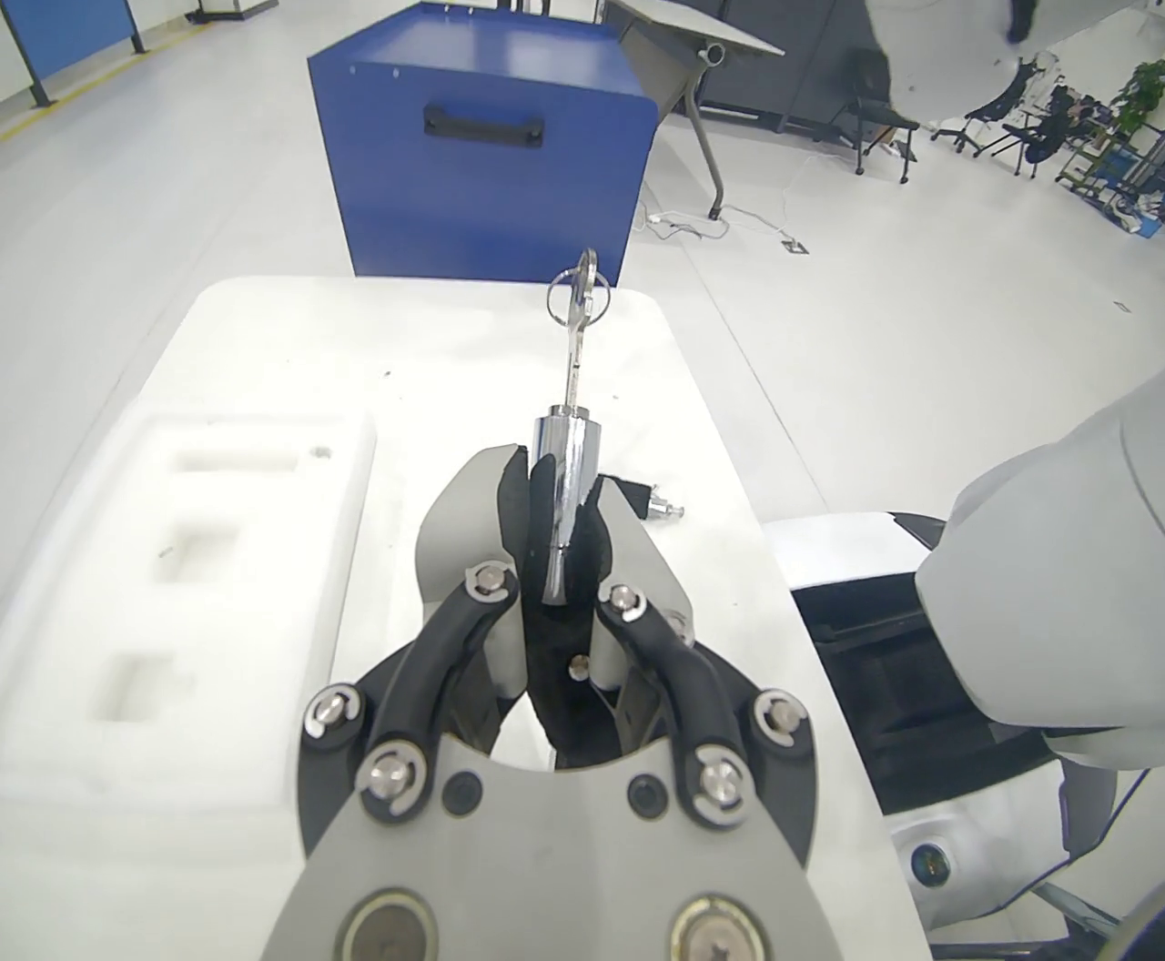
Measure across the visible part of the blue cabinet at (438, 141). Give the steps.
Actual span ~ 40.7 cm
Opposite edges: (323, 137), (649, 149)
Span in the image = sqrt((649 - 323)**2 + (149 - 137)**2) = 326 px
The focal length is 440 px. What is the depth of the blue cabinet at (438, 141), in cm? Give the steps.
Depth = focal length * actual span / span in the image = 440 * 40.7 / 326 = 54.9 cm
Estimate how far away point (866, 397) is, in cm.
160.5
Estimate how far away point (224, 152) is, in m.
2.096
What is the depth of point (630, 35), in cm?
213.6
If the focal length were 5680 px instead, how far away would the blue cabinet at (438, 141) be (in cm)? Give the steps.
Depth = focal length * actual span / span in the image = 5680 * 40.7 / 326 = 709.1 cm
